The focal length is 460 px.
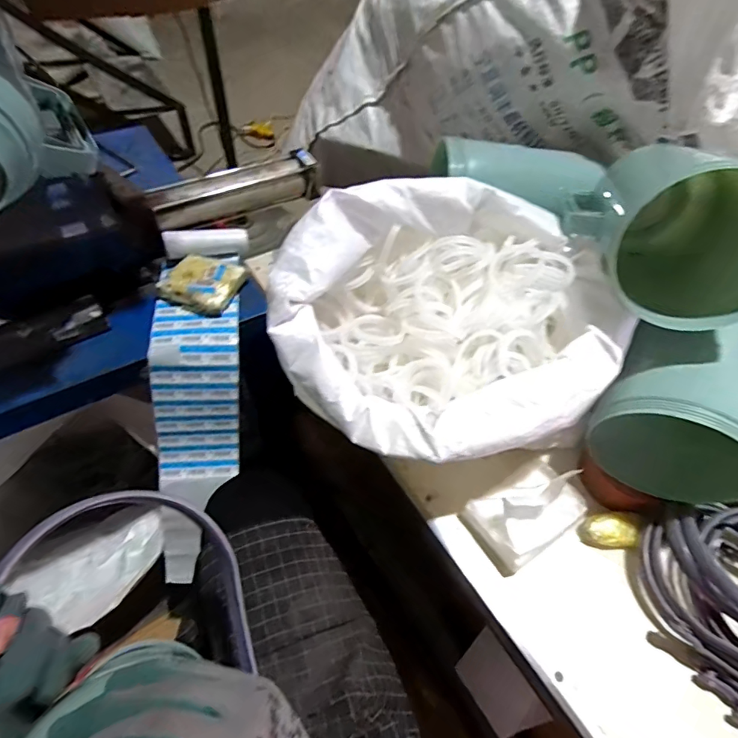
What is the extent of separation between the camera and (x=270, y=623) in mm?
452

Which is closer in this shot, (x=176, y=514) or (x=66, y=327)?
(x=66, y=327)

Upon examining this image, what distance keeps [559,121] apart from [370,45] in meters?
0.489

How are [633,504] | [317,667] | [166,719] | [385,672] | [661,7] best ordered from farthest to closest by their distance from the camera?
[661,7], [633,504], [385,672], [317,667], [166,719]

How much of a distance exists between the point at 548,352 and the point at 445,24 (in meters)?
0.650

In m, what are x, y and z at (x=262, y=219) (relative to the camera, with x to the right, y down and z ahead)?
(-0.177, -0.249, 0.783)

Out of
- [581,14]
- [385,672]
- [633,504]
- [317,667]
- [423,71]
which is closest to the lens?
[317,667]

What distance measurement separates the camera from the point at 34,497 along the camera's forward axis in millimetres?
1139

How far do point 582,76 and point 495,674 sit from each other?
93.4 cm

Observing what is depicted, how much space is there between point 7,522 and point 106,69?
1.949 metres

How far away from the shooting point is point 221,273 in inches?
26.13

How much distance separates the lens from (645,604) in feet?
1.651

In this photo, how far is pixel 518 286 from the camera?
521 mm

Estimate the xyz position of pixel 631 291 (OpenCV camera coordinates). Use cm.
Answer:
(40.4, -12.0, 70.8)

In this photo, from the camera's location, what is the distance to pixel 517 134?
2.849 ft

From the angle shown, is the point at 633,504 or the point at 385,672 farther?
the point at 633,504

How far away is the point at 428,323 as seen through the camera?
552 mm

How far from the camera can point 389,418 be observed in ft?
1.514

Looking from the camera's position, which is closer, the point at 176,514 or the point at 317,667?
the point at 317,667

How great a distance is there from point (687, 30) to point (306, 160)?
0.556 m

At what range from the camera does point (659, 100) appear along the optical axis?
2.308 feet

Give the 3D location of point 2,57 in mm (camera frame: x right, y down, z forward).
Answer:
(-410, -348, 536)

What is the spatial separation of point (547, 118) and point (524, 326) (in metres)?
0.533
